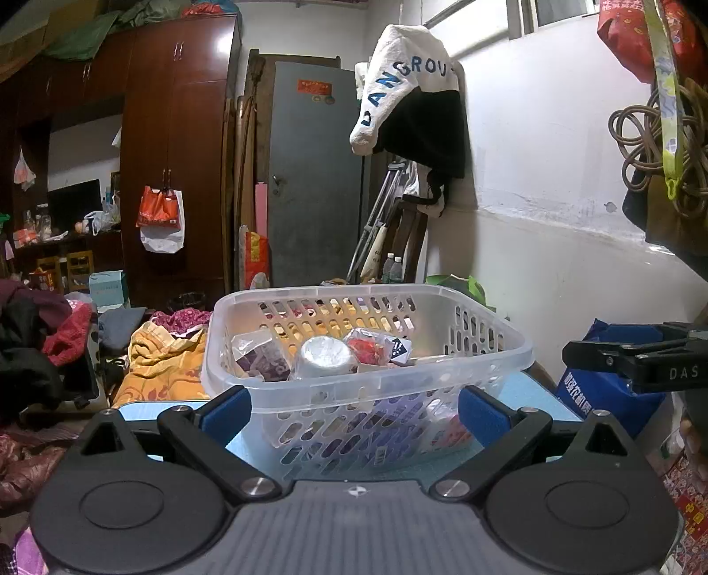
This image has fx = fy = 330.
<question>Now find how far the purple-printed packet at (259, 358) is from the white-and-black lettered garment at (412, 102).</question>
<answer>The Euclidean distance from the white-and-black lettered garment at (412, 102) to the purple-printed packet at (259, 358) measures 1129 millimetres.</answer>
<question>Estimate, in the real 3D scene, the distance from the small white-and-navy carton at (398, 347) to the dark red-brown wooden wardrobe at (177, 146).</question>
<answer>The vector from the small white-and-navy carton at (398, 347) to the dark red-brown wooden wardrobe at (177, 146) has a length of 2202 millimetres.</answer>
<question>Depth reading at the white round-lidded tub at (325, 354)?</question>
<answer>From where the picture was taken, the white round-lidded tub at (325, 354) is about 250 millimetres away.</answer>
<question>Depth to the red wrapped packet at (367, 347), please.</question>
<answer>Seen from the camera, the red wrapped packet at (367, 347) lies at a depth of 291 millimetres.</answer>
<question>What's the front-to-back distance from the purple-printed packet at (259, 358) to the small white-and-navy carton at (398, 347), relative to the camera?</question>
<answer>Depth-wise, the small white-and-navy carton at (398, 347) exceeds the purple-printed packet at (259, 358) by 64 millimetres.</answer>
